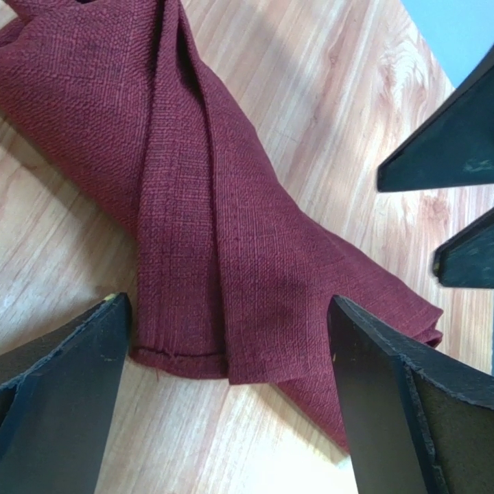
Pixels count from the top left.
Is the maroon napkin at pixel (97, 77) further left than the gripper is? Yep
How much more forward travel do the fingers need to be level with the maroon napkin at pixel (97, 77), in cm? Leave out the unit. 3.7
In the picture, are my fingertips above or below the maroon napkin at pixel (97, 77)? Below
